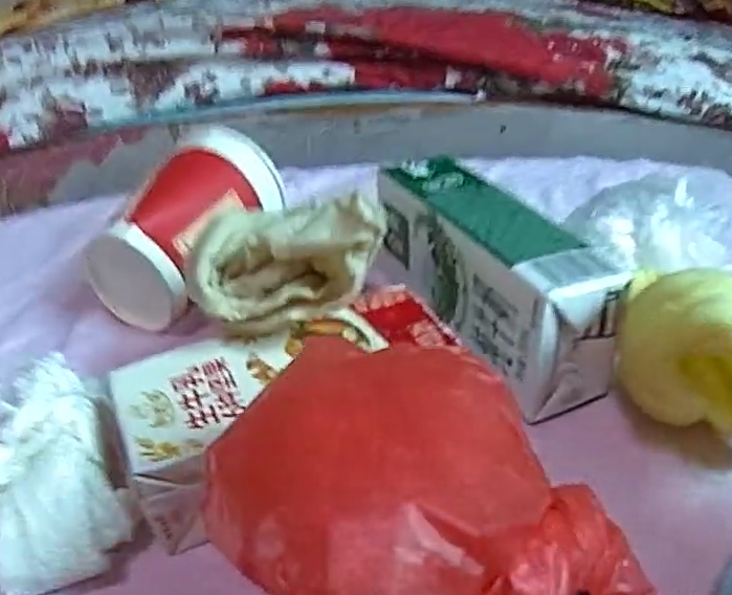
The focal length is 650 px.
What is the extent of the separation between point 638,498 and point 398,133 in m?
0.361

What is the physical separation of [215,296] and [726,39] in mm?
1055

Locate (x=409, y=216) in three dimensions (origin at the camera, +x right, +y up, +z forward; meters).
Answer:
(0.018, 0.034, 0.268)

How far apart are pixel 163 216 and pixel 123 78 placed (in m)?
0.261

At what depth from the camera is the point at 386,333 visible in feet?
0.694

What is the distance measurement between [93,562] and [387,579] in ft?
0.360

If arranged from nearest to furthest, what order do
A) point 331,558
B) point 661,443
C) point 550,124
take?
1. point 331,558
2. point 661,443
3. point 550,124

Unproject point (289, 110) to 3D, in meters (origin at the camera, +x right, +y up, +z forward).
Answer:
(-0.060, 0.143, 0.473)

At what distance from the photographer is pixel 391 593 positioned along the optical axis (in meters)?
0.092

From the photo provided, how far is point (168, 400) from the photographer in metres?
0.185

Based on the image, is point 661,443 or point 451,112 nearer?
point 661,443

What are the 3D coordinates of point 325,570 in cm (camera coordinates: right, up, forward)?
(-0.7, -4.2, 9.4)

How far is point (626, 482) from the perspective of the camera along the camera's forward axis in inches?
7.52

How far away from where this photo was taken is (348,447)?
10.4cm

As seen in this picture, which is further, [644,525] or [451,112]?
[451,112]

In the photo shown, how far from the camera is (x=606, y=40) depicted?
53.2 centimetres

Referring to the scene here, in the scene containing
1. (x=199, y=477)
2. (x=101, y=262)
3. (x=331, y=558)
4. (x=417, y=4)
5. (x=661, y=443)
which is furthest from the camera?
(x=417, y=4)

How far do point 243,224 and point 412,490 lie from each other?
120 mm

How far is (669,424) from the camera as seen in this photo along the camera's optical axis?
0.209m

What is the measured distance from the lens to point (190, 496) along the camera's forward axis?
6.55 inches

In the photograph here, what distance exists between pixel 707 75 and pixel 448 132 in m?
0.262

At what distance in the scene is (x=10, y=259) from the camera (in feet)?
1.148

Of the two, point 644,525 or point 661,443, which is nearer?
point 644,525
